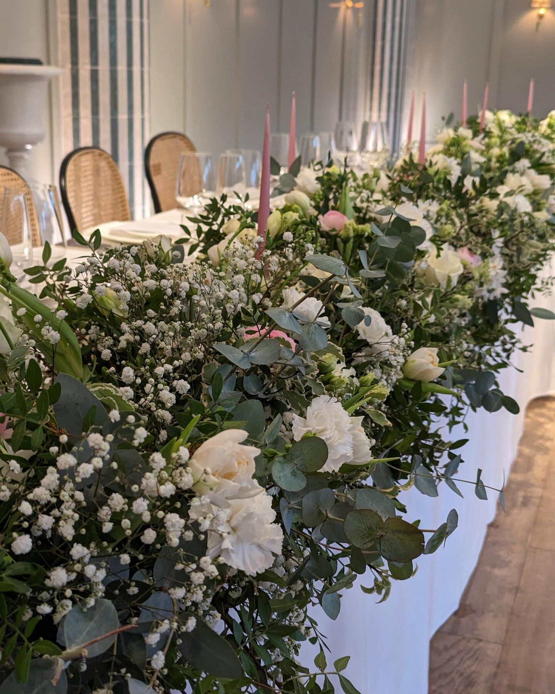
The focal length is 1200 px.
Is the pink ranunculus located at [270, 335] farther from the camera than the eucalyptus leaf located at [91, 627], or is it the other way around?
(a) the pink ranunculus
(b) the eucalyptus leaf
(a)

Is the pink taper candle located at [264, 182] farther from the camera than the stemmed glass located at [48, 214], or is it the other way around?
(a) the stemmed glass
(b) the pink taper candle
(a)

Is the white rose located at [225, 468] farther from the camera than the rattan chair back located at [92, 189], or is it the other way around?
(a) the rattan chair back
(b) the white rose
(a)

Is the point at [233, 587] farther from the camera than the point at [84, 22], or is it the other way around?
(a) the point at [84, 22]
(b) the point at [233, 587]
(a)

